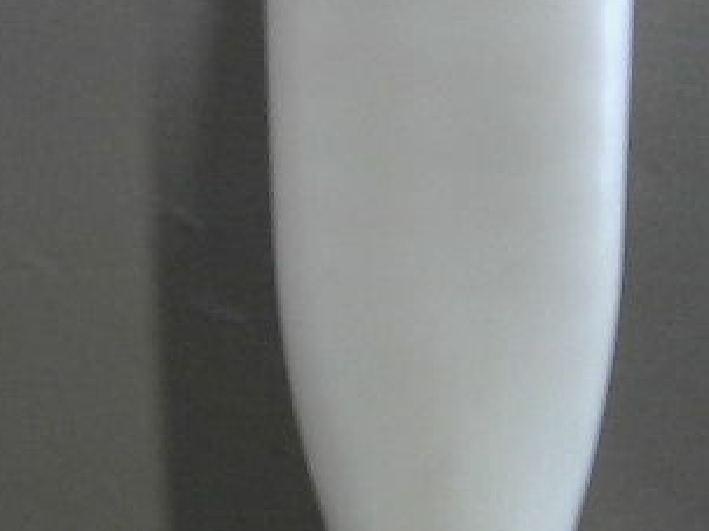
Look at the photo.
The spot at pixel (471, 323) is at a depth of 5.0 inches.
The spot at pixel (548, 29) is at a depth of 5.1 inches.
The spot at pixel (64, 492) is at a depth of 8.7 inches.
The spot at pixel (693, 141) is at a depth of 8.5 inches.
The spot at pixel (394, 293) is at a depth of 5.0 inches.
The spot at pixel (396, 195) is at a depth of 5.0 inches.
